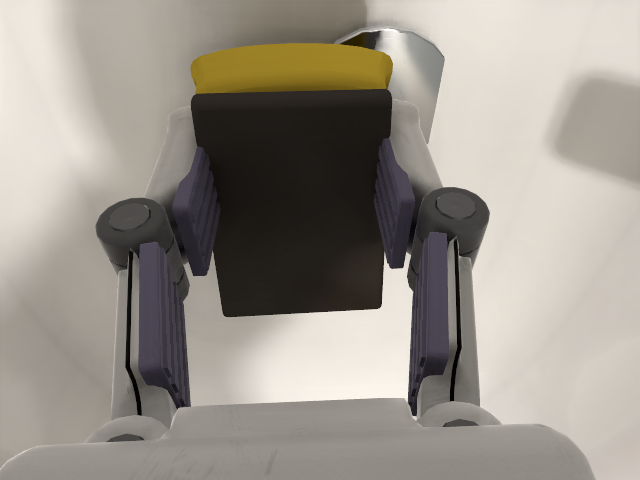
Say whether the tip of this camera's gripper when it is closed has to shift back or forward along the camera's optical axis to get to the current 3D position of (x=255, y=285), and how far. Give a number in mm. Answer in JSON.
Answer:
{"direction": "forward", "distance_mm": 29}

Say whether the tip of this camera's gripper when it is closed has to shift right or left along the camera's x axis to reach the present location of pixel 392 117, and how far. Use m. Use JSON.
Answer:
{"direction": "right", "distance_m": 0.026}

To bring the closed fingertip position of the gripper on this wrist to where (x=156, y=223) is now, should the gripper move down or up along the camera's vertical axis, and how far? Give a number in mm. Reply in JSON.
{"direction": "down", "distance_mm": 18}

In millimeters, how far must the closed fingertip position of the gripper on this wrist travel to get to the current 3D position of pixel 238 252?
35

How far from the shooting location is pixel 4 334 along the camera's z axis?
215mm

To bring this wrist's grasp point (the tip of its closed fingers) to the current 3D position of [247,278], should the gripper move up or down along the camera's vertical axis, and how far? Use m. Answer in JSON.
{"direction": "down", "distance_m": 0.034}

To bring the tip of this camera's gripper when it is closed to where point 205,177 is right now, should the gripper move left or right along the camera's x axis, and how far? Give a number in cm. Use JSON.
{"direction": "left", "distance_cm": 2.2}

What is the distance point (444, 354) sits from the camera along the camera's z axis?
0.258 ft

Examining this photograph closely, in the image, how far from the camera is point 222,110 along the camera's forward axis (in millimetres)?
113

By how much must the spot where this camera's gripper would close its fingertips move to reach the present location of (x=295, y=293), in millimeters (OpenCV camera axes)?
(-2, 40, 34)

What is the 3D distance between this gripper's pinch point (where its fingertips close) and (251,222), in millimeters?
22

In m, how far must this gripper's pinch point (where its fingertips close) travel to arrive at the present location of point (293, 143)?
0.014

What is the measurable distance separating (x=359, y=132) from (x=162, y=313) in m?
0.066

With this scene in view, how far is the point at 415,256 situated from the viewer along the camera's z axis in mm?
111

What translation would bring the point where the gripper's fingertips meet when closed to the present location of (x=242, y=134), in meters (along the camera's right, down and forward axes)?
(-0.013, -0.005, -0.016)

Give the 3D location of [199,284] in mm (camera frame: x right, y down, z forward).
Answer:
(-66, 24, 259)

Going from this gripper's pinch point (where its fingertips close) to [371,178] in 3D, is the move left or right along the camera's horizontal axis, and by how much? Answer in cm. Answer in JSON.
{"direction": "right", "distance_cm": 2.1}

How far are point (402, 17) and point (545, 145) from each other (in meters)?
0.080

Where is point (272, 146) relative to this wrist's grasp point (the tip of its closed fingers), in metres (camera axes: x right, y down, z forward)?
(-0.005, -0.003, -0.013)

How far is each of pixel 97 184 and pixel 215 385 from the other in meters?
0.156
